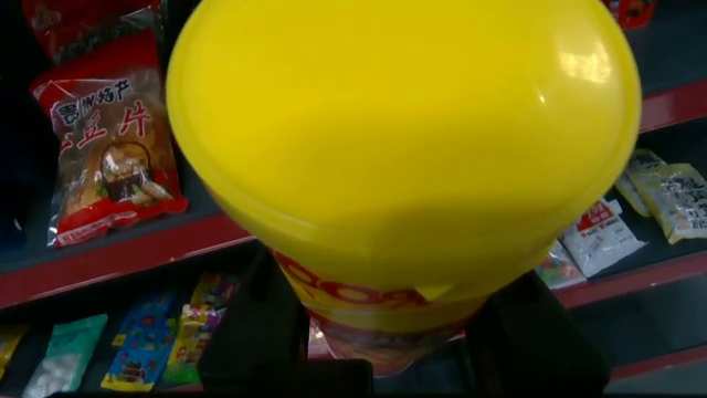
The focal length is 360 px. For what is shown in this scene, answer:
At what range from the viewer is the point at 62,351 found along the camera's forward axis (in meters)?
0.798

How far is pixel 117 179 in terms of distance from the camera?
0.409m

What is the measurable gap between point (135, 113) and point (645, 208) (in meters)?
0.923

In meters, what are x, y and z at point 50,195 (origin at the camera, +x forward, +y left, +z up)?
(0.523, 0.449, 0.012)

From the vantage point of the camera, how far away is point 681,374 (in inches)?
35.54

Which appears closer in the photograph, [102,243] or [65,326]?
[102,243]

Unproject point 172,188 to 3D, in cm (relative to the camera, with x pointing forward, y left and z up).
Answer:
(41.4, 21.1, 1.7)

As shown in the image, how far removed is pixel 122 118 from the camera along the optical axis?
1.412 feet

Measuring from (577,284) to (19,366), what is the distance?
1208mm

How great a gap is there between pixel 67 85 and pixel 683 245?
1.043 m

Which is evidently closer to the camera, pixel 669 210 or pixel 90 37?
pixel 90 37

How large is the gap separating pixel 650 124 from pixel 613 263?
41.1 cm

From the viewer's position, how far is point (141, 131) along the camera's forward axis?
425 mm

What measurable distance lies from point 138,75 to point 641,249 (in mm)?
896

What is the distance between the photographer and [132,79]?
45.0 centimetres

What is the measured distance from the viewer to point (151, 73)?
46.3 centimetres

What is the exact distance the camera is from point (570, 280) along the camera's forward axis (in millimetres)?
659

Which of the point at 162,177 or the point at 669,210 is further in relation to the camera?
the point at 669,210

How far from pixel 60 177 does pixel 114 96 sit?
119 mm

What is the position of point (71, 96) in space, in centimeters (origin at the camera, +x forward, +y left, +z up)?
(45.7, 36.5, 13.7)

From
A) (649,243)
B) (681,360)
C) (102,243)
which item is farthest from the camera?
(681,360)

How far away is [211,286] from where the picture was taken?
83.1 centimetres

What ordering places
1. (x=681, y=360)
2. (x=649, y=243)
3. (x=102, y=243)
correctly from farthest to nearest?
(x=681, y=360)
(x=649, y=243)
(x=102, y=243)
